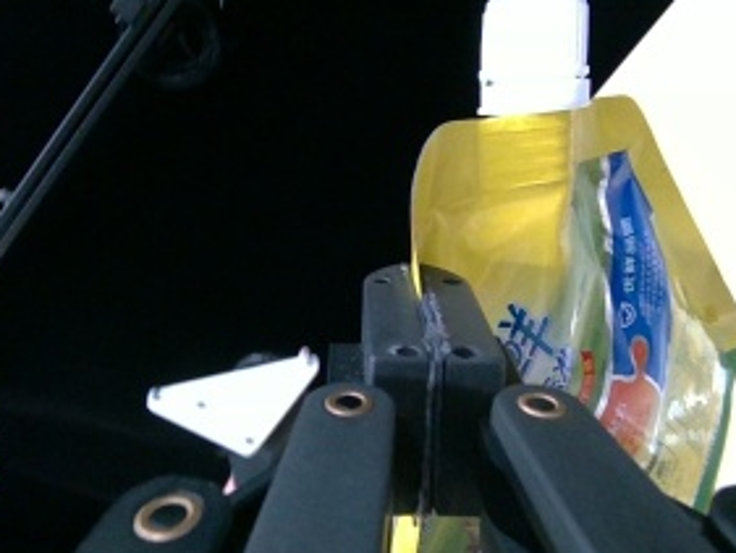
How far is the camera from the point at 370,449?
0.065m

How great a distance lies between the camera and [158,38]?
0.841m

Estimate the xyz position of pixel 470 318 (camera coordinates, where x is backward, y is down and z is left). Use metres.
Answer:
(-0.095, 0.007, -0.017)

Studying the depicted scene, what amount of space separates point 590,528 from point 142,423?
1262 millimetres

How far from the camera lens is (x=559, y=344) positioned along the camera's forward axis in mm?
144

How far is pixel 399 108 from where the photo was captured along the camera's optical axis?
3.456ft

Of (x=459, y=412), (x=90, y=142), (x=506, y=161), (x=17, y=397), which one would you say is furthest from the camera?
(x=17, y=397)

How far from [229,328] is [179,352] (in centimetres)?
10.9

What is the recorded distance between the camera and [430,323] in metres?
0.094

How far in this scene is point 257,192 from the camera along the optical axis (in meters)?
1.040

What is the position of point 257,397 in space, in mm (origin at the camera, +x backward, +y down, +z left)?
(-321, 68, 62)

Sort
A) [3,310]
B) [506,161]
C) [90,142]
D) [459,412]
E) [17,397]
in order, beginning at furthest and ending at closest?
[17,397]
[3,310]
[90,142]
[506,161]
[459,412]

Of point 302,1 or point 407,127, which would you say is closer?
point 302,1

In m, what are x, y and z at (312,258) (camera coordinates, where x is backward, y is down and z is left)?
(-1.121, -0.036, 0.109)

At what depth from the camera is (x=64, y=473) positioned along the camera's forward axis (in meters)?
1.184

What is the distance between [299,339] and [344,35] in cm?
59.5

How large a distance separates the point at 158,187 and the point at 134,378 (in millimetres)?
403

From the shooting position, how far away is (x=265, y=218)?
41.89 inches

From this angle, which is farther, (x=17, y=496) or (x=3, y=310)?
(x=17, y=496)

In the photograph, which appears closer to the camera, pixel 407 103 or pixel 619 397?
pixel 619 397

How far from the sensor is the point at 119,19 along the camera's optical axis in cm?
82.0

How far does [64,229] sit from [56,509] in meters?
0.629

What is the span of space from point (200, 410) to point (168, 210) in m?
0.758
